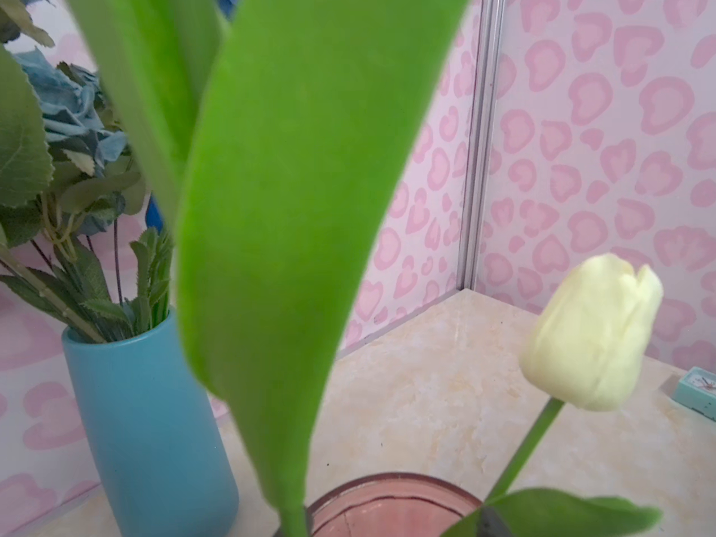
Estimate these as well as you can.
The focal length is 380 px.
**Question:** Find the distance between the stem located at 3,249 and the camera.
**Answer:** 18.8 centimetres

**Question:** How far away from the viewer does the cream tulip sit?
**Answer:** 10.4 centimetres

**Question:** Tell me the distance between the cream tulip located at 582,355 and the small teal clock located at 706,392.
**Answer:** 56.0 centimetres

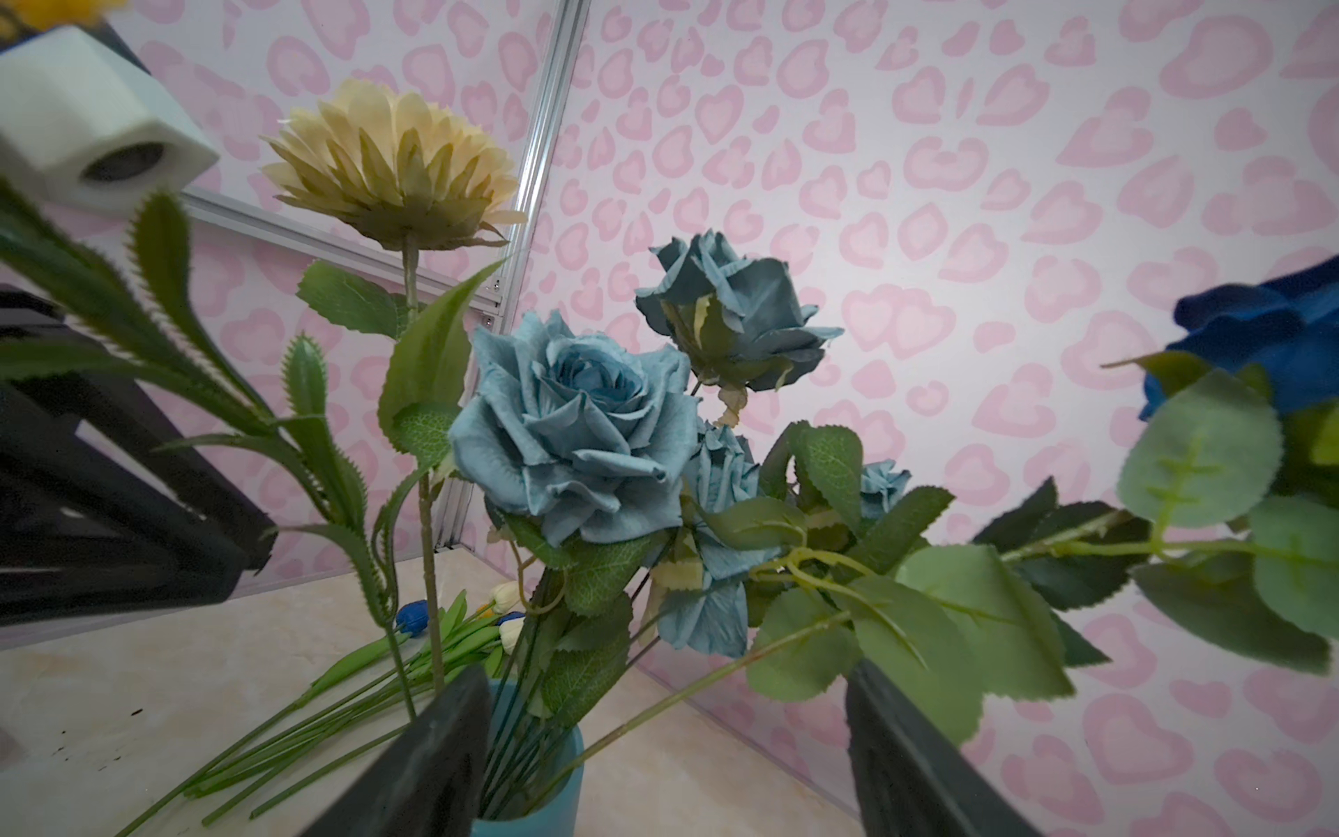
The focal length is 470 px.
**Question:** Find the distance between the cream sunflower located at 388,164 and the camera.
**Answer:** 18.8 centimetres

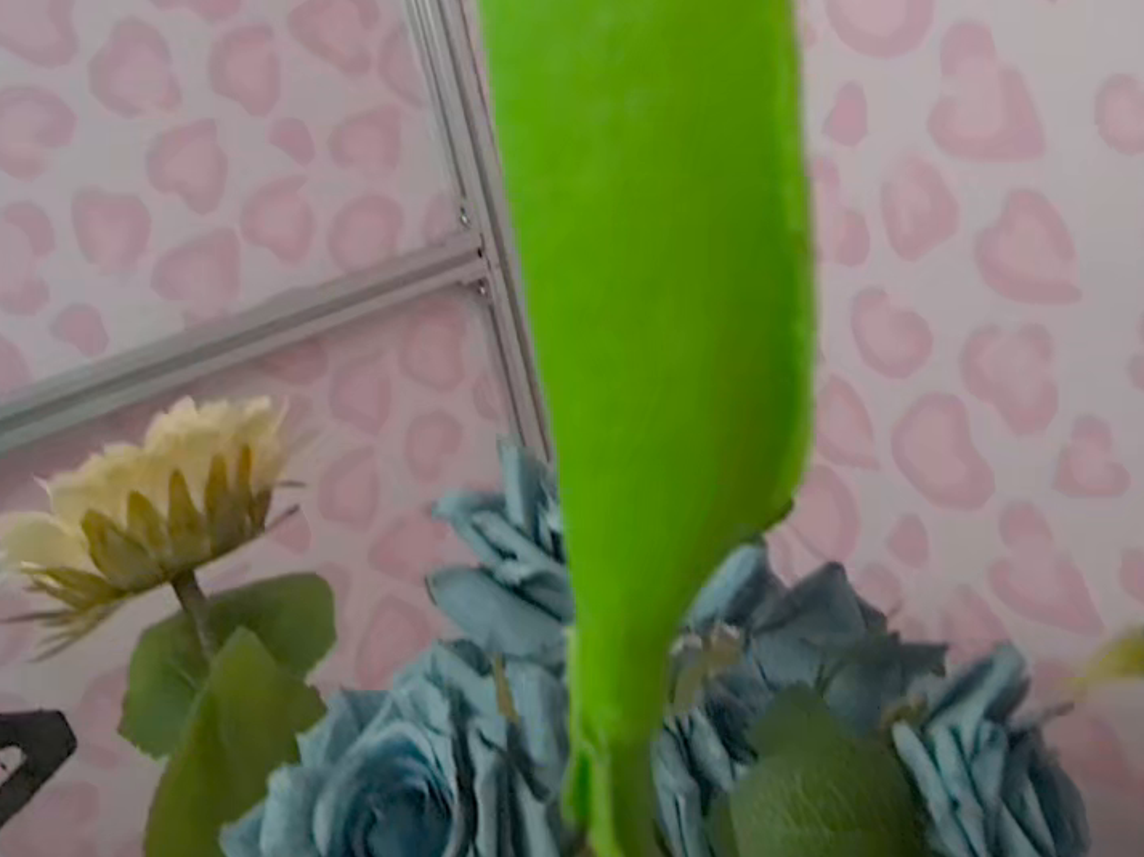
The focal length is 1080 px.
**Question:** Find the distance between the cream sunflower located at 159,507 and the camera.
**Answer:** 31.0 centimetres

